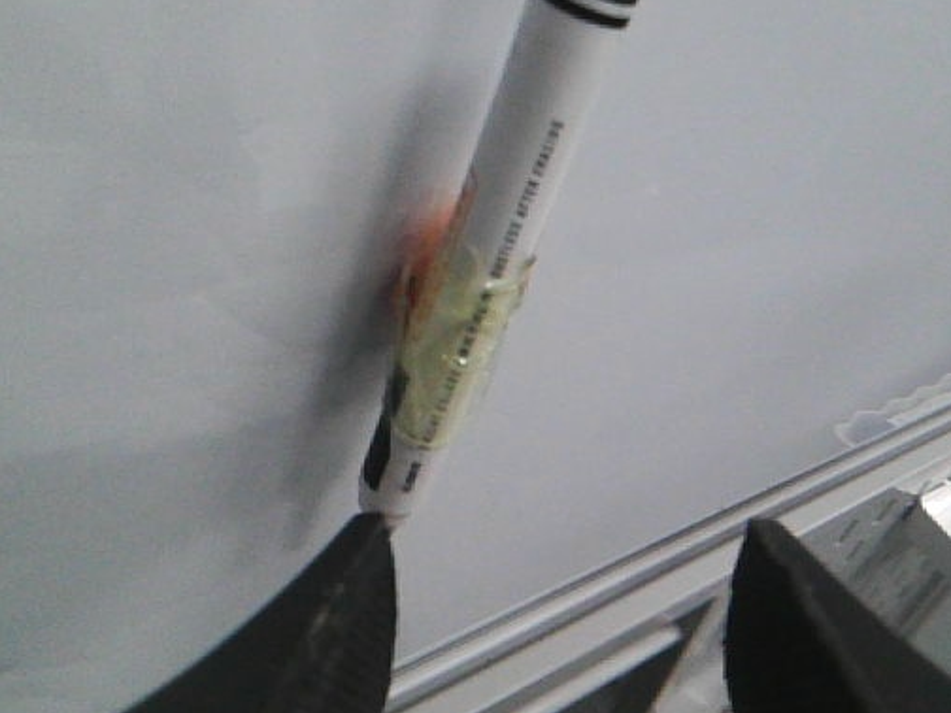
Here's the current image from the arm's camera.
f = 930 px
Measuring x from the photo's centre, increasing to the right, is the board at (872,148)'s horizontal error negative or positive? Answer: Positive
Suppose the picture is rotated 270 degrees counterclockwise. Is the board at (872,148) then in the top or bottom half? Answer: Bottom
